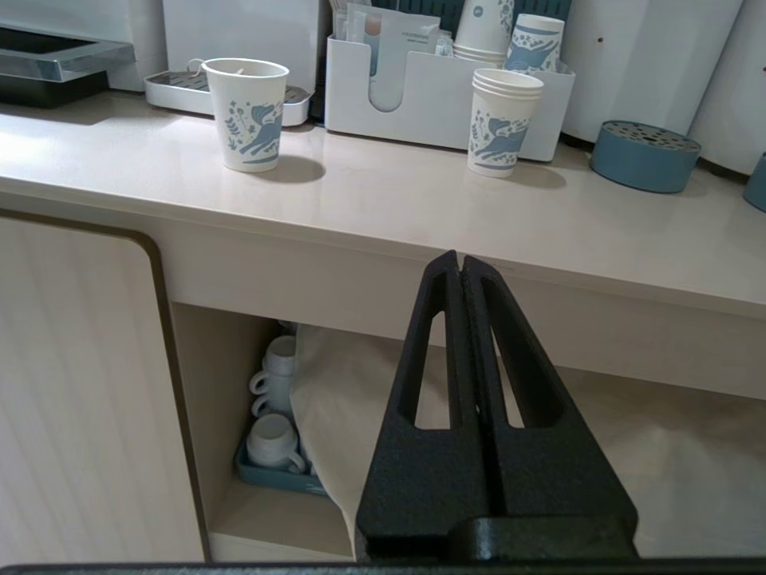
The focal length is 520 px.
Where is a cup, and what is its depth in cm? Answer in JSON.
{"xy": [246, 81], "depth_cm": 44.8}
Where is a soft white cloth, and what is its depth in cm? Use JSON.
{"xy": [689, 442], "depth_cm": 68.4}
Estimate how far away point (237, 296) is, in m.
0.48
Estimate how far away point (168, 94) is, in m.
0.61
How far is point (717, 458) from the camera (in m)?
0.69
